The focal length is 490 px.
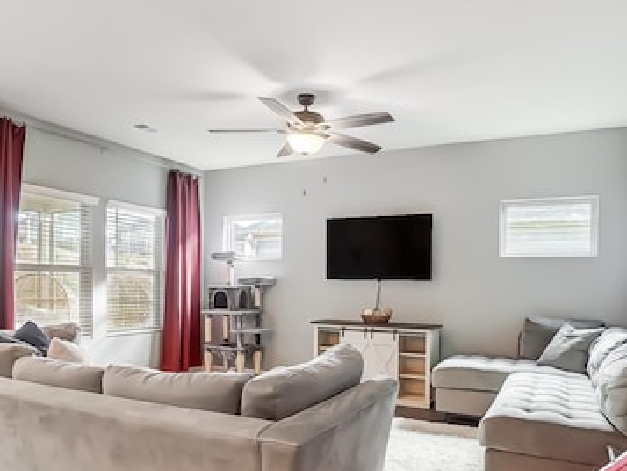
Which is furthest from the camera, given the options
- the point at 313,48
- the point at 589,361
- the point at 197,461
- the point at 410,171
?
the point at 410,171

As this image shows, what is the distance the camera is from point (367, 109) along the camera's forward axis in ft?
13.6

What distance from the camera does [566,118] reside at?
4.37 m

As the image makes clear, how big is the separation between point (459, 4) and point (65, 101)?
10.2ft

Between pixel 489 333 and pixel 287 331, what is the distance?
2.36 meters

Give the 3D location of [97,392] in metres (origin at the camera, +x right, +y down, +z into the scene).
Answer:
(-0.90, 0.66, 2.02)

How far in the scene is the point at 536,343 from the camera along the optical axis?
4.42m

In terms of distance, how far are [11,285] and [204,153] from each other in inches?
96.5

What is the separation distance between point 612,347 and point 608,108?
2.02 m

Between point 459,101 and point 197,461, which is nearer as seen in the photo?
point 197,461

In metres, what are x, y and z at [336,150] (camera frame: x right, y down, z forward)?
(0.26, -0.92, 5.54)

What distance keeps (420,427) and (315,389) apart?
2471 millimetres

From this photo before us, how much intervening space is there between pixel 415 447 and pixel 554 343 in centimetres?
163

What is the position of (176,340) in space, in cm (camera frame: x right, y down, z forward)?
(-164, 127, 584)

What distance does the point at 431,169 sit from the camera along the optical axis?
17.5ft

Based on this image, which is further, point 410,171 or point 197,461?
point 410,171

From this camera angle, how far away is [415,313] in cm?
526

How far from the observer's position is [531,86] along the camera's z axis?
12.0ft

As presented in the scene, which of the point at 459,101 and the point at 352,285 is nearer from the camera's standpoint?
the point at 459,101

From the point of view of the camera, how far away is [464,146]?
17.1ft

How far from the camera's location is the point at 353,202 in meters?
5.70

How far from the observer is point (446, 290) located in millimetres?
5126

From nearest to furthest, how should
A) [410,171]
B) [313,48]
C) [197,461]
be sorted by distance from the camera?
1. [197,461]
2. [313,48]
3. [410,171]
